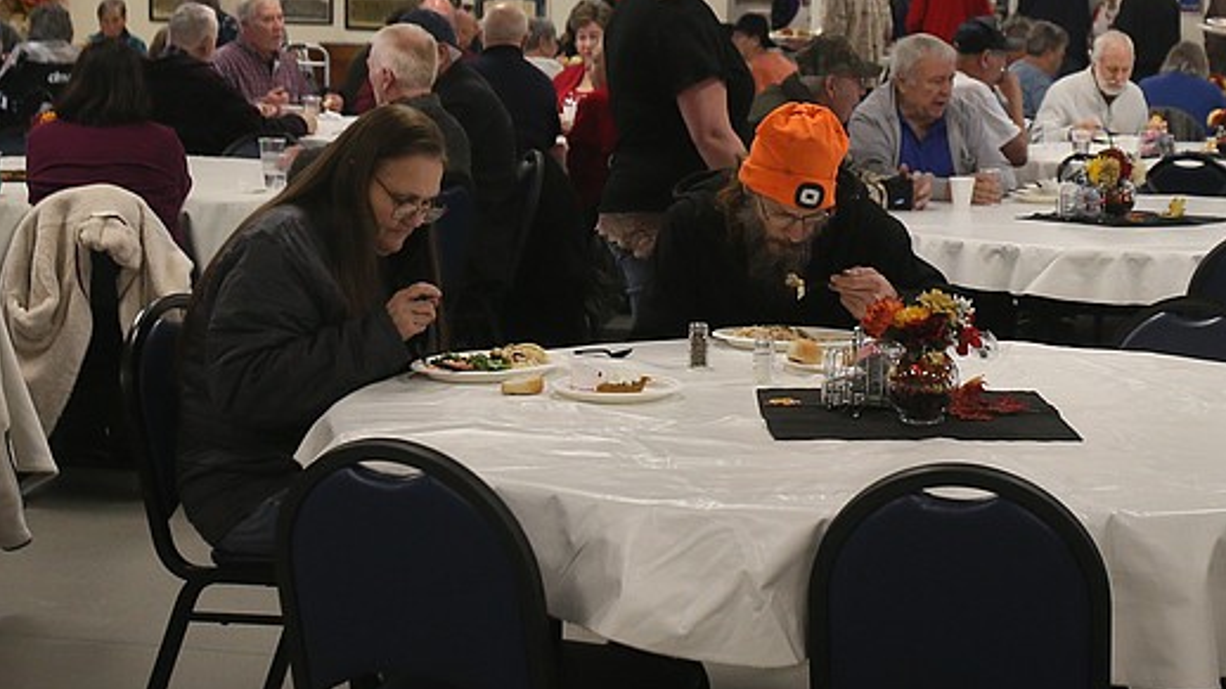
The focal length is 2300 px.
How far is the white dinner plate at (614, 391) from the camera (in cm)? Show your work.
Edges: (550, 393), (679, 389)
Physical span ≈ 23.5 cm
Span in pixels = √((679 − 550)² + (393 − 389)²) = 129 px
Depth = focal length × physical span ÷ span in pixels = 2300 × 23.5 ÷ 129 = 419.0 cm
